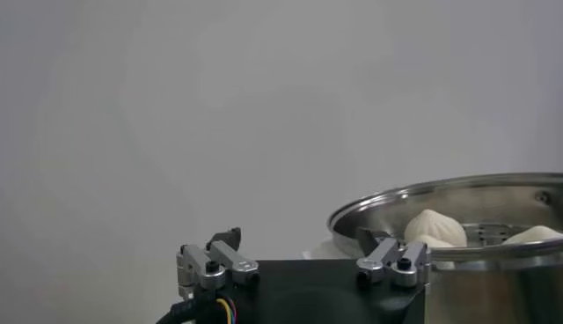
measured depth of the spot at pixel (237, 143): 623 millimetres
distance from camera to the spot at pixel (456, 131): 672 millimetres
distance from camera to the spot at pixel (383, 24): 645 millimetres
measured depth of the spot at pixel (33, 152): 577 millimetres
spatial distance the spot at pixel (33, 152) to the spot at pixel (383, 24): 786 millimetres
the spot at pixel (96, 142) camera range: 590 millimetres
